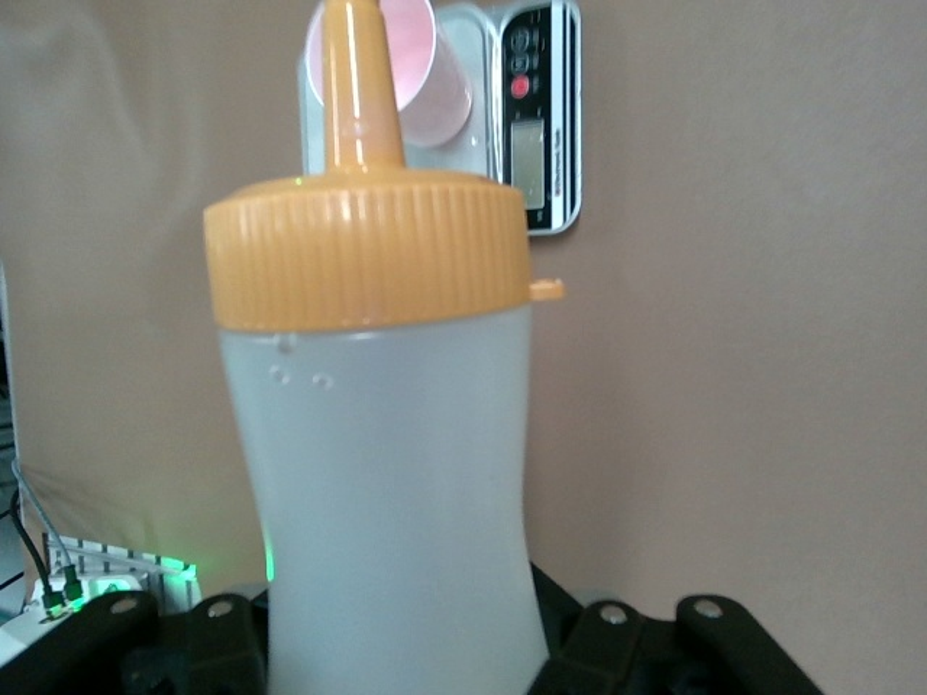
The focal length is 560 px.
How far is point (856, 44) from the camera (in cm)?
30.7
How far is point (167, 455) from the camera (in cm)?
53.8
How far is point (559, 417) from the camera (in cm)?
38.7
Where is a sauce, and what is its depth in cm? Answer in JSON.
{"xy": [384, 478], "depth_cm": 9.1}
